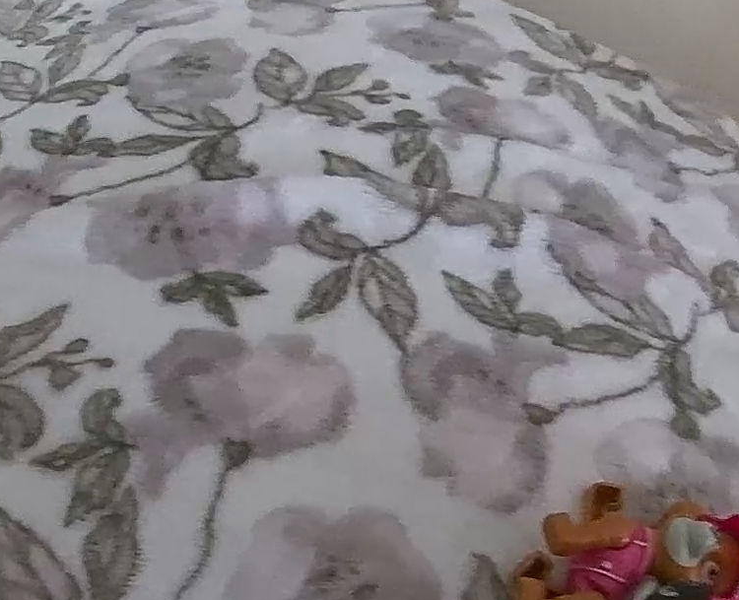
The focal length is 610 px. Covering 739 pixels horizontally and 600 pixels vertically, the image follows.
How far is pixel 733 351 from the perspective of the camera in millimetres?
228

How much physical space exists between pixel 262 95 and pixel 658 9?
0.918ft

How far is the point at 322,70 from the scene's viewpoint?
297 mm

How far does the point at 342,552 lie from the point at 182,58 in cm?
26.0

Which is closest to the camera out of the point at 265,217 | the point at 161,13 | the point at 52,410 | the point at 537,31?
the point at 52,410

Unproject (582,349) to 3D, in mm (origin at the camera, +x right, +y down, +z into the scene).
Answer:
(79, 16, 216)

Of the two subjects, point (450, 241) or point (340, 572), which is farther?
point (450, 241)

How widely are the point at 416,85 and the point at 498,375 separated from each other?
169 millimetres

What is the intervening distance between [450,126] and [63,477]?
0.724ft

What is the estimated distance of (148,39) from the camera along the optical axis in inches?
12.03

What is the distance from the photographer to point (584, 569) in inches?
5.89

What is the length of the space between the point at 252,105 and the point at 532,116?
0.138 m

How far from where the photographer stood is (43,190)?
23.2 centimetres

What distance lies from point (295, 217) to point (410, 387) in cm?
8.0

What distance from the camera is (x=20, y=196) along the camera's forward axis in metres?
0.229

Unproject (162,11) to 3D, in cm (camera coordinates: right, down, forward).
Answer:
(-12.5, -18.4, 32.7)

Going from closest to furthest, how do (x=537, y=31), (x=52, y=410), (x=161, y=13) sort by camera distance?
(x=52, y=410)
(x=161, y=13)
(x=537, y=31)

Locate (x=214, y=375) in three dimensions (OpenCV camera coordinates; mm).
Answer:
(-50, 23, 189)

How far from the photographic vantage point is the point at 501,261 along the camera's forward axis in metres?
0.234

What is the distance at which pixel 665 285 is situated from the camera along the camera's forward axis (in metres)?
0.239

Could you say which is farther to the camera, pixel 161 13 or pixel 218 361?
pixel 161 13

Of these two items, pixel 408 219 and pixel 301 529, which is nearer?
pixel 301 529

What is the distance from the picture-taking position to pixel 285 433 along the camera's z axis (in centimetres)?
18.1
